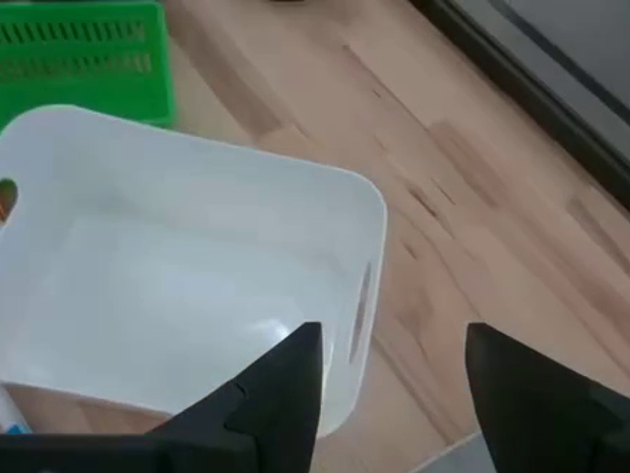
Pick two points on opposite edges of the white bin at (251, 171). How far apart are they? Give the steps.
Actual size ≈ 14.7 cm
Opposite edges: (115, 402), (165, 131)
Size in pixels = √((165 − 115)² + (402 − 131)²) = 276 px
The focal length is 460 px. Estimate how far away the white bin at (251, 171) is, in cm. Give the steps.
Depth = focal length × actual size / size in pixels = 460 × 14.7 / 276 = 24.5 cm
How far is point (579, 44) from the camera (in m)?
1.880
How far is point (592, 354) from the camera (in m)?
0.302
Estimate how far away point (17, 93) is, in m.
0.327
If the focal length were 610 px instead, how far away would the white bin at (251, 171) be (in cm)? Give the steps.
Depth = focal length × actual size / size in pixels = 610 × 14.7 / 276 = 32.5 cm
